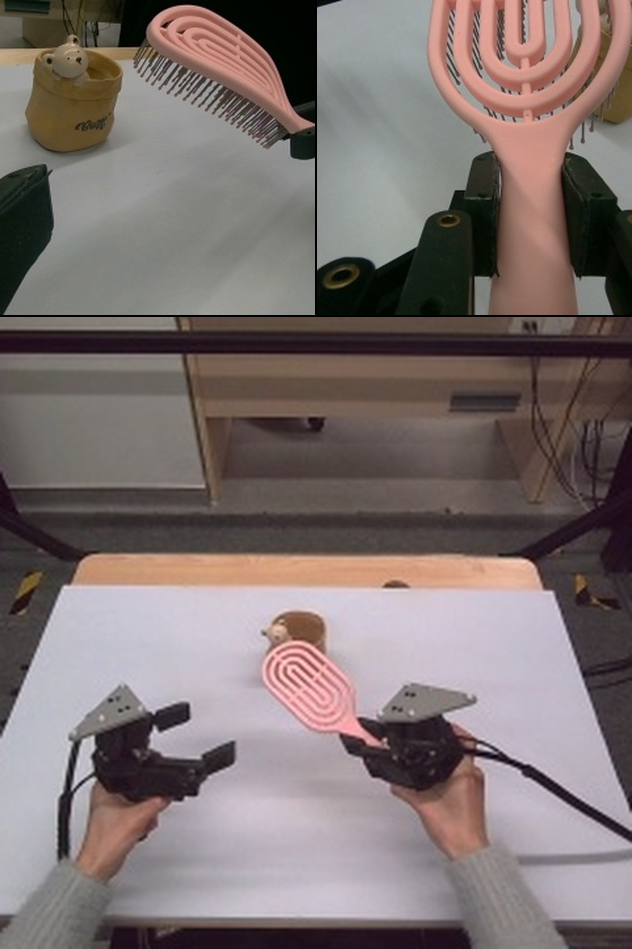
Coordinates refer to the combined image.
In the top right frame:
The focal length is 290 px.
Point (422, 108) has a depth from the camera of twenty-eight centimetres.
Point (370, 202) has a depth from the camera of twenty-two centimetres.
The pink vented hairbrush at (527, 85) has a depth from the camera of nine centimetres.
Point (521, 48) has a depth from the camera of nine centimetres.
